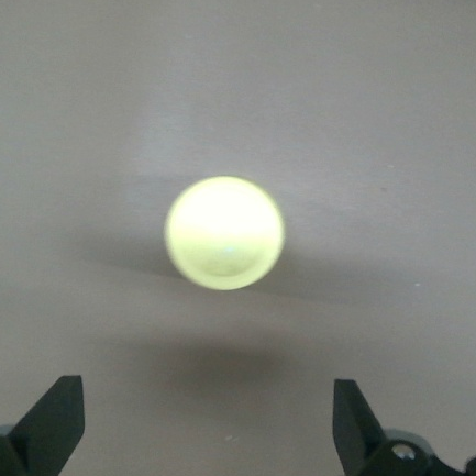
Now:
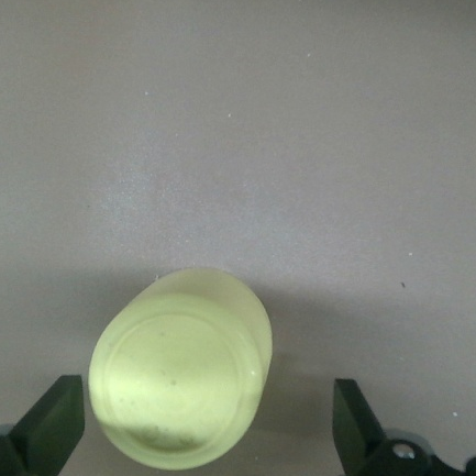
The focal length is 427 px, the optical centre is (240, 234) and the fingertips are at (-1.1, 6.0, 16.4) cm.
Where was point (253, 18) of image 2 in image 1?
out of view
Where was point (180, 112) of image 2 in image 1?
[215, 53]
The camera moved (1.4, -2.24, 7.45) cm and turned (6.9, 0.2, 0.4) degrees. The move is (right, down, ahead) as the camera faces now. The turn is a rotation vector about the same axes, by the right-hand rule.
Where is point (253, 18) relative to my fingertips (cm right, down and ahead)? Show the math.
Same point in image 1: out of view, so can't triangulate
Depth by eye ≈ 23.0 cm
Right of the camera ≈ 0.7 cm
Down from the camera ≈ -11.8 cm
From the fingertips = (right, down, depth) − fingertips = (0.7, -11.8, 23.0) − (-1.1, 6.0, 16.4) = (1.8, -17.8, 6.6) cm
Is that point where the fingertips would close? no
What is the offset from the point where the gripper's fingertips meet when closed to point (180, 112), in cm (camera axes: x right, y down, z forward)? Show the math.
Same point in image 1: (215, 53)
Lens distortion: small
Corrected for the turn = (215, 53) rotated by (-6.9, -0.2, -0.4) degrees = (214, 111)
Disparity in x = 214 − 180 = 34 px
Pixels from centre = 214 − 240 = -26 px
Depth = (focal length × move right − pixels from centre × move ahead) / disparity = (427 × 1.4 − (-26) × 7.45) / 34 = (597.8 − (-193.7)) / 34 = 791.5 / 34 = 23.3 cm
Right of the camera = (x − centre x) × depth / focal length = (180 − 240) × 23.3 / 427 = -3.3 cm
Down from the camera = (y − centre y) × depth / focal length = (112 − 234) × 23.3 / 427 = -6.7 cm
From the fingertips = (right, down, depth) − fingertips = (-3.3, -6.7, 23.3) − (-1.1, 6.0, 16.4) = (-2.2, -12.7, 6.9) cm
Is that point where the fingertips would close? no
